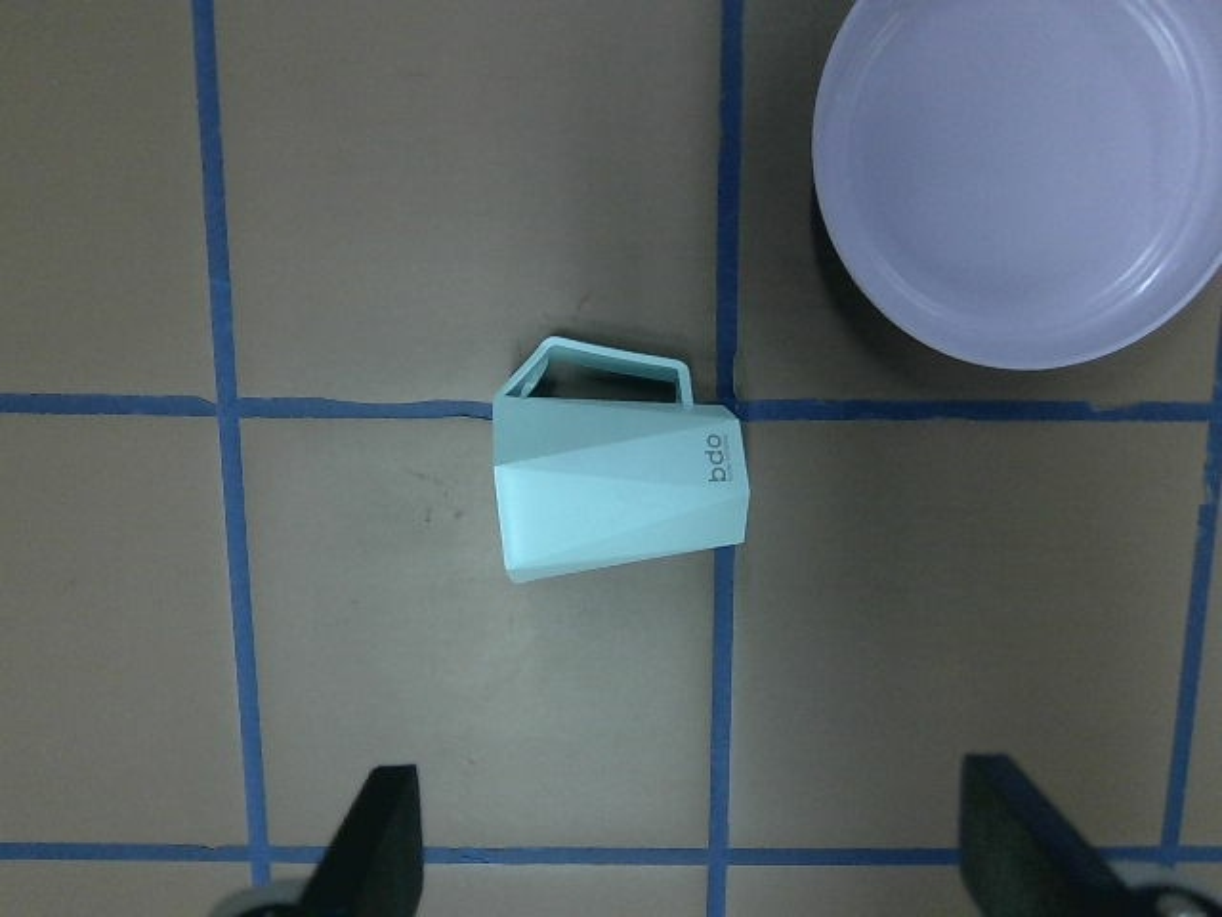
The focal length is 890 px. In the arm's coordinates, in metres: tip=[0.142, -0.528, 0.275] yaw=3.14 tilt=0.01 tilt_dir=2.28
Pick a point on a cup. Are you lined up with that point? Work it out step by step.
Cup: at (611, 505)
Where the gripper would land: (645, 536)
Error right in the picture ≈ -0.014 m
Error up in the picture ≈ 0.015 m
Picture right, in the arm's axes = (cos(yaw), sin(yaw)) = (cos(3.14), sin(3.14)) = (-1.000, 0.002)
Picture up, in the arm's axes = (-sin(yaw), cos(yaw)) = (-0.002, -1.000)
Move = error right × picture right + error up × picture up = -0.014 × (-1.000, 0.002) + 0.015 × (-0.002, -1.000) = (0.014, -0.015) m
Target = tip + move = (0.142, -0.528) + (0.014, -0.015) = (0.156, -0.543) m
Distance to move = √(0.014² + (-0.015)²) = 0.021 m
Lined up (within 0.02 m)? 0.021 ≥ 0.02, so no
